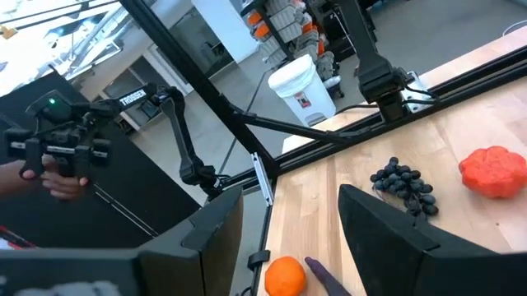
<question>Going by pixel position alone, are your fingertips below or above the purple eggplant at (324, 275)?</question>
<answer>The fingertips appear above the purple eggplant at (324, 275) in the picture.</answer>
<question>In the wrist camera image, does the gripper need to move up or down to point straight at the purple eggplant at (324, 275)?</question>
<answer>Down.</answer>
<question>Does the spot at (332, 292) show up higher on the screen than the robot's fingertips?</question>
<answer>No.</answer>
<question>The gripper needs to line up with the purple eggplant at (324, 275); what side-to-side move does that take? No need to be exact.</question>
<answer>Best guess: 90 mm right.</answer>
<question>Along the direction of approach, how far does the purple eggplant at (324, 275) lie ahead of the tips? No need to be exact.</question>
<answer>246 mm in the pointing direction.</answer>
